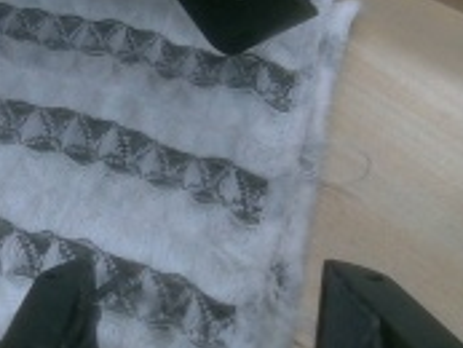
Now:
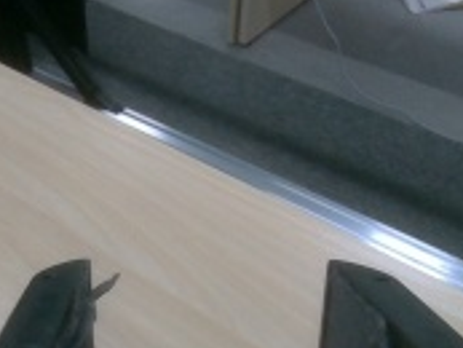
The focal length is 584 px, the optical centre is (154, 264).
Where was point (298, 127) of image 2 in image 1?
out of view
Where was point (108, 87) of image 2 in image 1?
out of view
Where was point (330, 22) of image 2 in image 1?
out of view
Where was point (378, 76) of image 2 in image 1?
out of view
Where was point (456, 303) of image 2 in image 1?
out of view
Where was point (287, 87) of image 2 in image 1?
out of view
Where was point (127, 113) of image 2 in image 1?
out of view
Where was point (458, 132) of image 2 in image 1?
out of view
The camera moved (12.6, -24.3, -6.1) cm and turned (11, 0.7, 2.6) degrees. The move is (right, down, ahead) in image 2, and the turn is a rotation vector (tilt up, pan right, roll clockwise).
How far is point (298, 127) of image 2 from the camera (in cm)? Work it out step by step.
In image 1: out of view, so can't triangulate
Depth ~ 149.1 cm
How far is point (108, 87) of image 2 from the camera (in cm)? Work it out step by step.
In image 1: out of view, so can't triangulate
Depth ~ 164.2 cm
